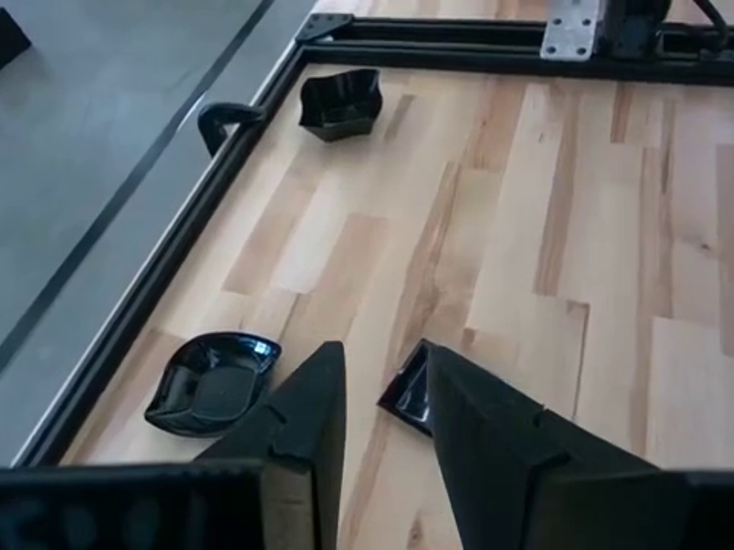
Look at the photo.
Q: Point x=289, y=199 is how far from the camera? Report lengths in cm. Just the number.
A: 50.0
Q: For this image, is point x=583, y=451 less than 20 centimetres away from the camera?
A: Yes.
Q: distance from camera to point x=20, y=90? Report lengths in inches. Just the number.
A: 93.9
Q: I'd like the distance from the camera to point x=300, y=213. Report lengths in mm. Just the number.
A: 489
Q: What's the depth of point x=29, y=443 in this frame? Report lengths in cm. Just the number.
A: 37.7
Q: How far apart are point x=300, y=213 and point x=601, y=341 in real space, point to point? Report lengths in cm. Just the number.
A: 28.8
